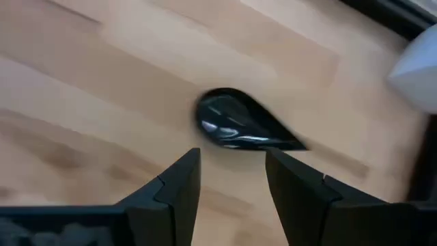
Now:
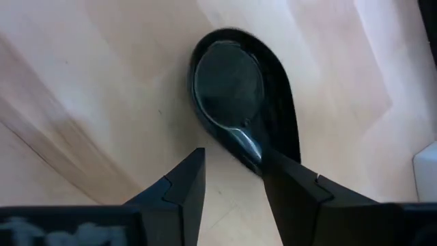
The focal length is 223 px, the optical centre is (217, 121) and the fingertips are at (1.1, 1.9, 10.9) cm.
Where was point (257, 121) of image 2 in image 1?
[251, 124]
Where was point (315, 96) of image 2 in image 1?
[279, 86]
